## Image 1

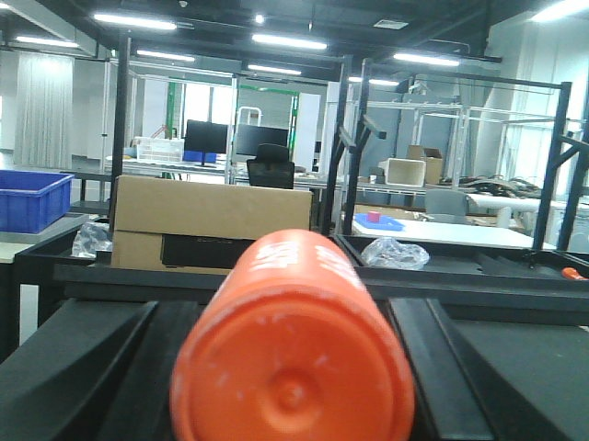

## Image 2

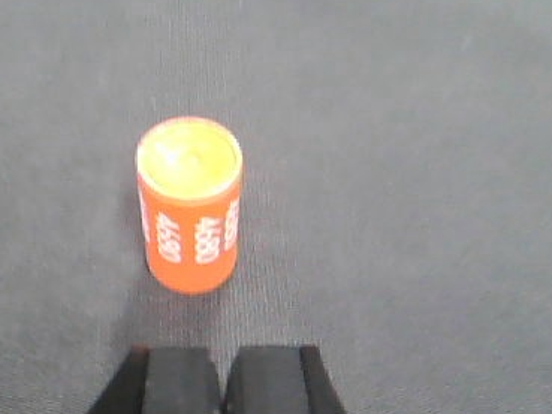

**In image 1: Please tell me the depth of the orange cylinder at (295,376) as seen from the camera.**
8.1 centimetres

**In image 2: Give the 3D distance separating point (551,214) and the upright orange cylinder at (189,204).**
20.3 centimetres

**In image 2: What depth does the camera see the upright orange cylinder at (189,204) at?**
30.1 centimetres

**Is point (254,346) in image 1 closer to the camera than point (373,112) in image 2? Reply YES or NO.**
YES

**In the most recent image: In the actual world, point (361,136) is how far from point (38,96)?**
19.2 centimetres

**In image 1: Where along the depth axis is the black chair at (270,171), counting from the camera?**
331.5 centimetres

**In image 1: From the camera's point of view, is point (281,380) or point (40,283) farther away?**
point (40,283)

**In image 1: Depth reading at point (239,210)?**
105.4 centimetres

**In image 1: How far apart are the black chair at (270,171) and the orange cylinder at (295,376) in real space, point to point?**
324.5 centimetres

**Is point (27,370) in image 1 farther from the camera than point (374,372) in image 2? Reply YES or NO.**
YES

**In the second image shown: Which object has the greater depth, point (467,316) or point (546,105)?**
point (546,105)

